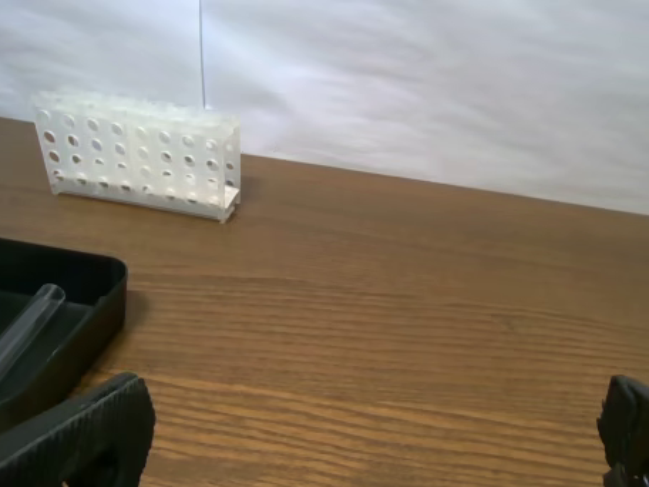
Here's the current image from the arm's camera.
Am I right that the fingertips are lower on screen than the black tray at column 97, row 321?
Yes.
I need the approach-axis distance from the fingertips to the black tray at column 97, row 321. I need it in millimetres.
159 mm or so.
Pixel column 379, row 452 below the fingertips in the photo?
Yes.
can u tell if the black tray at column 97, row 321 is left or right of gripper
Left, no doubt.
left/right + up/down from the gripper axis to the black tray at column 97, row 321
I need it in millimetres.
Move 176 mm to the left and 95 mm down.
